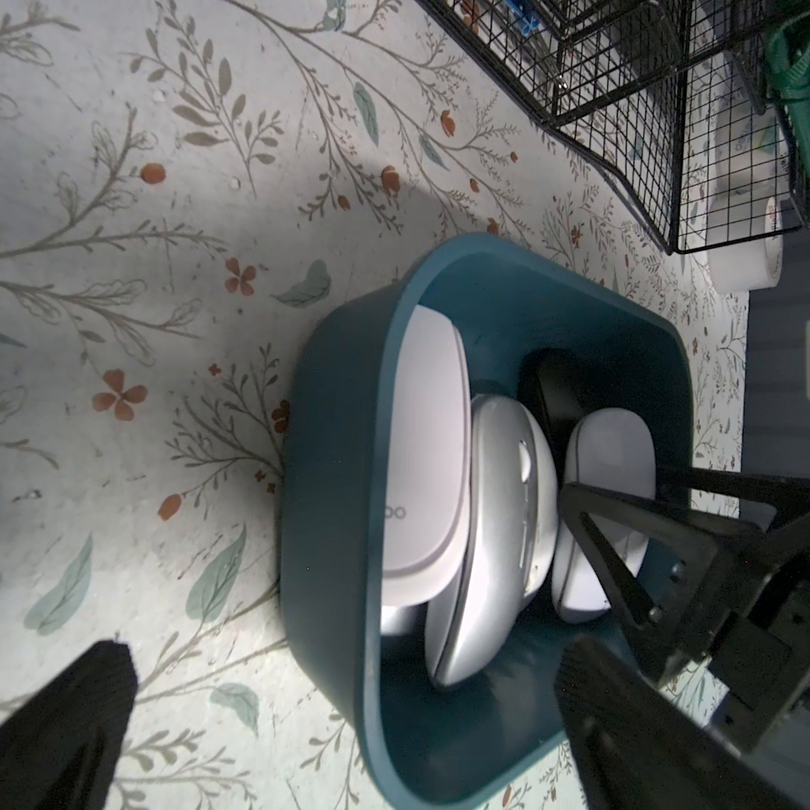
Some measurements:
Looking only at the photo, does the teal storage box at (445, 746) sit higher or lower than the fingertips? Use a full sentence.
The teal storage box at (445, 746) is lower in the photo.
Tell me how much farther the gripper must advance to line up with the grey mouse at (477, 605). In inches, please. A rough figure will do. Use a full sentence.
The approach depth from the fingertips to the grey mouse at (477, 605) is about 2in.
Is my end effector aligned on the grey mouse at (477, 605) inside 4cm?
No.
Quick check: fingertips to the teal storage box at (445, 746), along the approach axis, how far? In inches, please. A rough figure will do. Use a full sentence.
Measured along the approach axis, the fingertips are short of the teal storage box at (445, 746) by 1in.
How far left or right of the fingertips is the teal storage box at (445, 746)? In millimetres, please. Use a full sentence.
The lateral move that lines the hand up with the teal storage box at (445, 746) is 36mm to the right.
